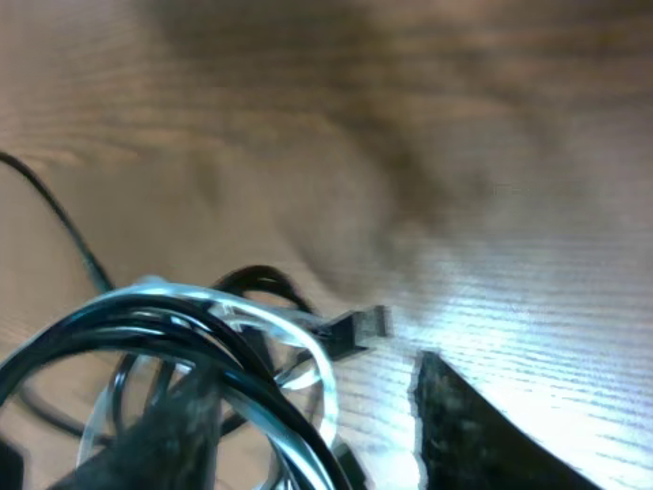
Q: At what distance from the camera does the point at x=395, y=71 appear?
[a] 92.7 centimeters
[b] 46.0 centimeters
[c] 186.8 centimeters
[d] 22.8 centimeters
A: d
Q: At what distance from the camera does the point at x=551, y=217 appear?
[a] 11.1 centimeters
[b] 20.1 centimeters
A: b
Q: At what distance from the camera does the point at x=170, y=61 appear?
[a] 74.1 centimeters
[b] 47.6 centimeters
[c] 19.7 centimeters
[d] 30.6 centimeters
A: d
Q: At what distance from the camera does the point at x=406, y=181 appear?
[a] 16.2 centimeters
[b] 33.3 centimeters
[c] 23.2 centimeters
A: c
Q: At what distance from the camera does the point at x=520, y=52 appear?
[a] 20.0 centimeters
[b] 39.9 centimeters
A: a
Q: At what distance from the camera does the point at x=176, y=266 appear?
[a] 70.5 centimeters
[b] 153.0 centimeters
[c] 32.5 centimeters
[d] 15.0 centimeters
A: c
